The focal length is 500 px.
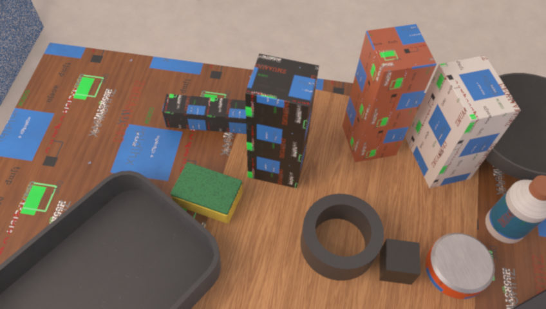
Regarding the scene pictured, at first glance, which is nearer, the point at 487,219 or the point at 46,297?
the point at 46,297

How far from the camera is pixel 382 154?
0.788 metres

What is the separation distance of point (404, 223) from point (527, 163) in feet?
0.766

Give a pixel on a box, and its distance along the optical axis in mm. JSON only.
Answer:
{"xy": [279, 118], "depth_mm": 626}

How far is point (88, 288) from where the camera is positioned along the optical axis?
2.208 feet

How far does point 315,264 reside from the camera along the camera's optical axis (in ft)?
2.222

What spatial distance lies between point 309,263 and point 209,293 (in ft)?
0.465

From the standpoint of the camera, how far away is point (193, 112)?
0.781 m

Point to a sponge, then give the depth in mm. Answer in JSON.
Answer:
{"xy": [207, 192], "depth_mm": 717}

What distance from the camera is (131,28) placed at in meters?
1.988

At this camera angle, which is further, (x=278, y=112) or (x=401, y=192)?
(x=401, y=192)

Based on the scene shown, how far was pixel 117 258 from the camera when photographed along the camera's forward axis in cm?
69.6

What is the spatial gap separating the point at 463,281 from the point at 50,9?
193.8 cm

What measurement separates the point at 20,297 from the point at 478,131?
25.07 inches

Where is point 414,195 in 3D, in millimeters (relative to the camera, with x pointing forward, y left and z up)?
(765, -216, -62)

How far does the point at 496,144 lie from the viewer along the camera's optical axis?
32.04 inches

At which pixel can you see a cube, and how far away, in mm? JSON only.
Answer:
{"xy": [399, 261], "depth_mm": 662}

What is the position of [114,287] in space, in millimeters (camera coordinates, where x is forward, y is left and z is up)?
(675, 213, -178)

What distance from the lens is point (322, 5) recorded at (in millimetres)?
2087

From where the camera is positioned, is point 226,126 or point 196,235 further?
point 226,126
